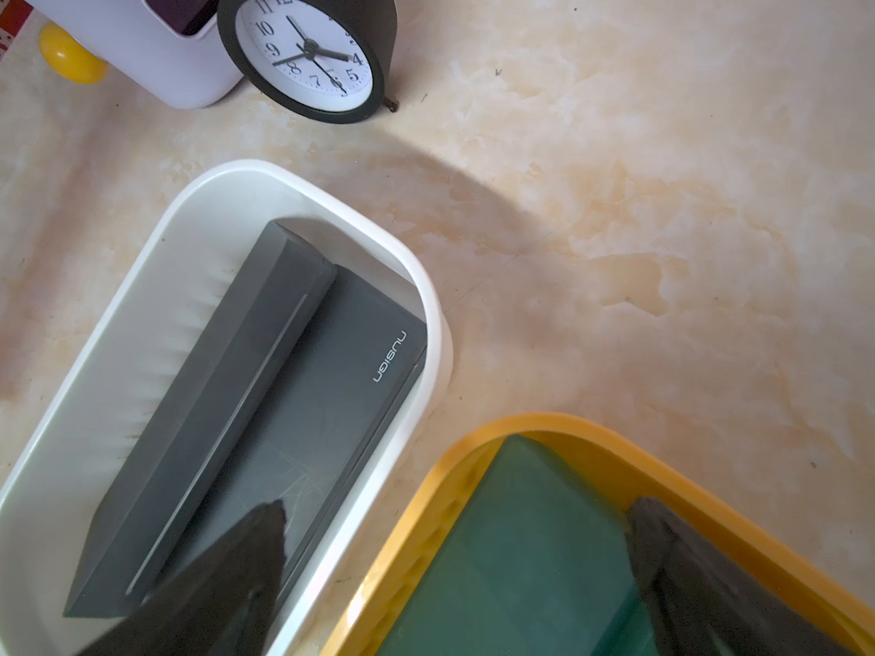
With respect to the gripper tips, the lateral displacement of the white bin near [265, 171] is 0.090m to the left.
In the end effector frame, the vertical misalignment between the approach axis and the white bin near [265, 171] is 0.070m up.
The along-axis distance from the fingertips to the white bin near [265, 171] works out to 0.121m.
